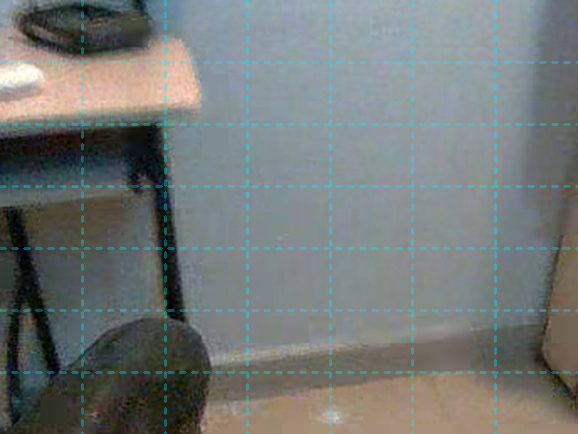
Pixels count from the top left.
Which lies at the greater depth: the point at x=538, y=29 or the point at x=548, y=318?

point at x=548, y=318

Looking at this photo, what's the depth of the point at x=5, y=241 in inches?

41

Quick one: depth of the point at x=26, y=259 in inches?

39

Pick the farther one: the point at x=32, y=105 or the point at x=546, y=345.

point at x=546, y=345

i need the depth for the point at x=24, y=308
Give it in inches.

37

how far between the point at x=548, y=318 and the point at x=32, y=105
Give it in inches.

40

